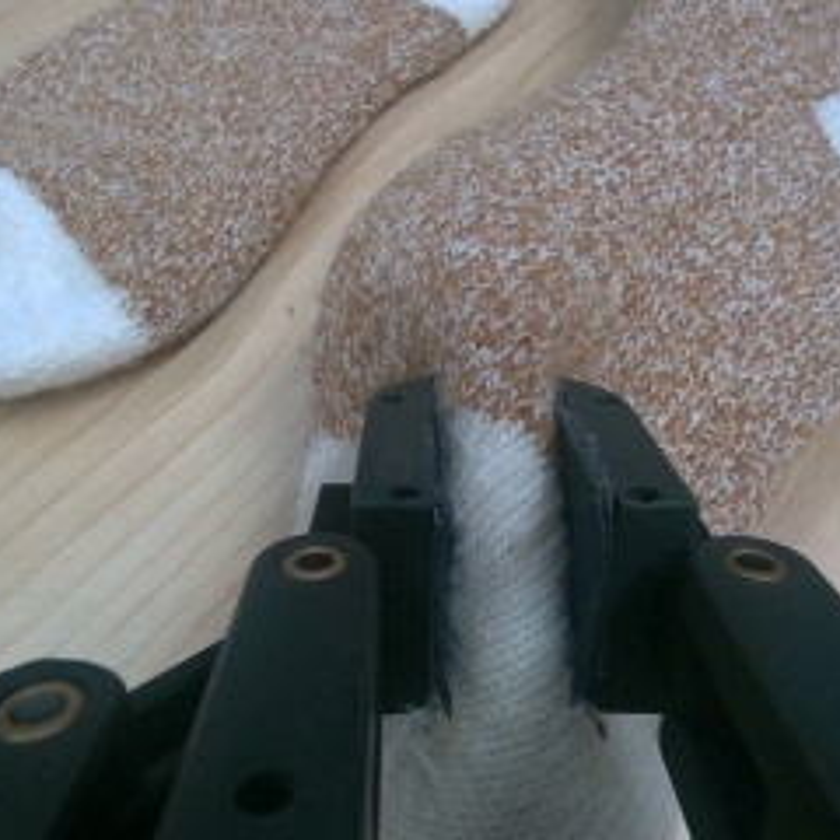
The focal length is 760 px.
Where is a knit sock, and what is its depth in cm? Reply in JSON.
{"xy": [736, 215], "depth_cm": 13.9}
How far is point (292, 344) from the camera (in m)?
0.166
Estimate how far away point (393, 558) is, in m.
0.076
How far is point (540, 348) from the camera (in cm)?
10.1
